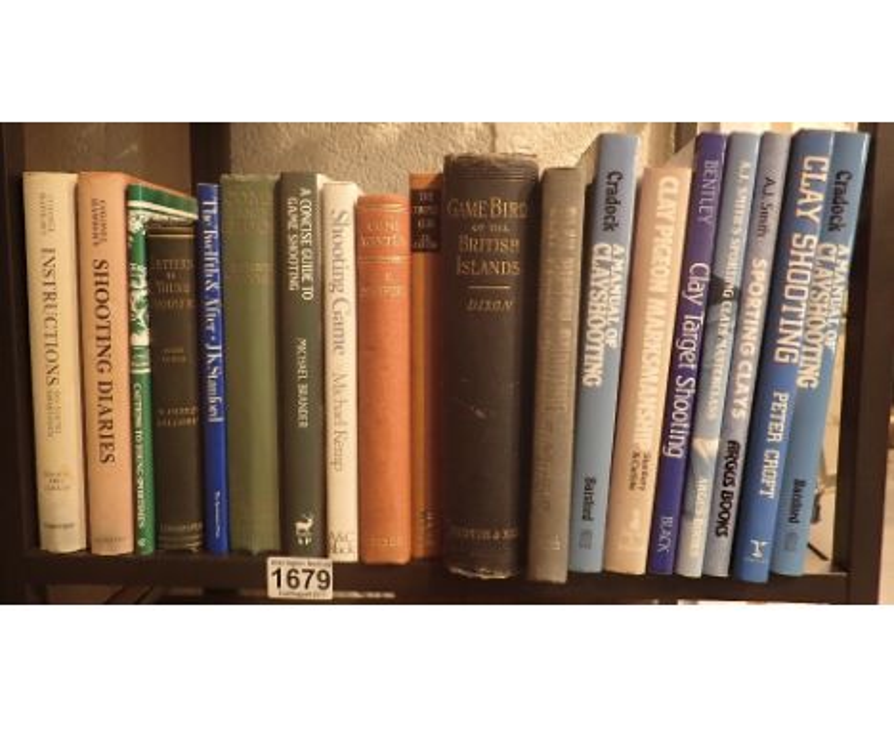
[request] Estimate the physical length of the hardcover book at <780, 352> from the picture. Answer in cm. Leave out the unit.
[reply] 24.4
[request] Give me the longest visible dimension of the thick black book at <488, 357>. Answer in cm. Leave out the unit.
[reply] 22.5
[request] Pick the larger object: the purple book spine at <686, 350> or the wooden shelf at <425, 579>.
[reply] wooden shelf
